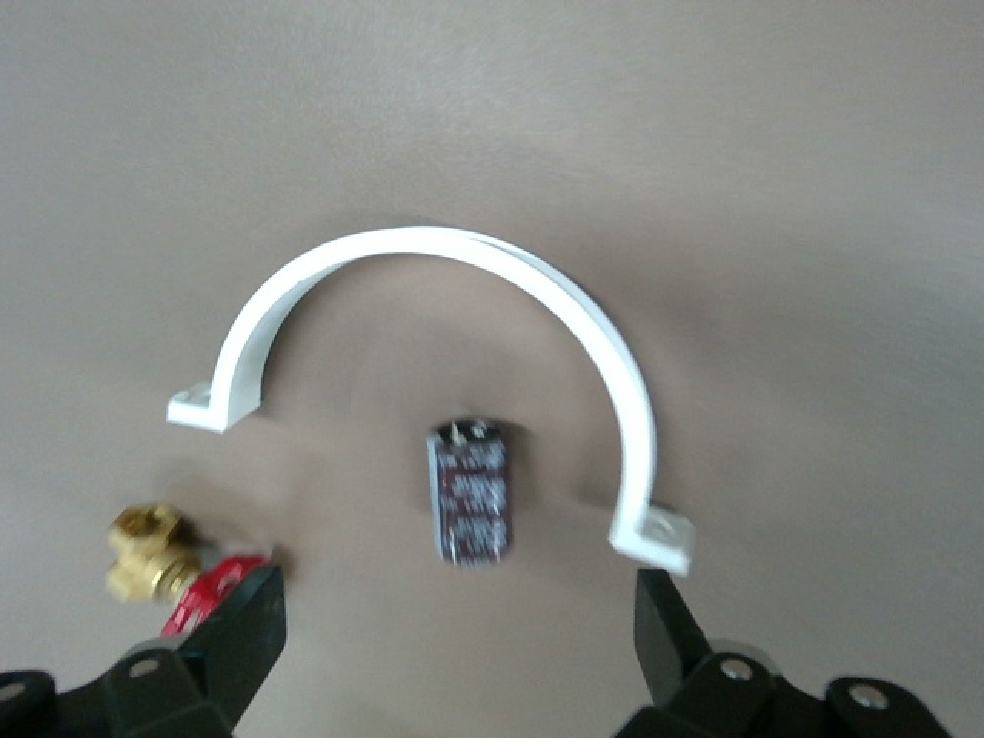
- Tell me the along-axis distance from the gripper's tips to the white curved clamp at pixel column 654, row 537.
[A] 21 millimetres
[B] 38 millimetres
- B
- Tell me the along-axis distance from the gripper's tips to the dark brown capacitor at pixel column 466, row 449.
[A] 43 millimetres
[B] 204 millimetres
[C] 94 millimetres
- A
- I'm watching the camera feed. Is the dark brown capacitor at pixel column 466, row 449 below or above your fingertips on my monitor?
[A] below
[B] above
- B
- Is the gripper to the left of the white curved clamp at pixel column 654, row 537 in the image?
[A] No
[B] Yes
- B
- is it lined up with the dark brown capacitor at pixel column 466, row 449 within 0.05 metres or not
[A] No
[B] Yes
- B
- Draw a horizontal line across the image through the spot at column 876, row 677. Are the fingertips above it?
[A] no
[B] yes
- B
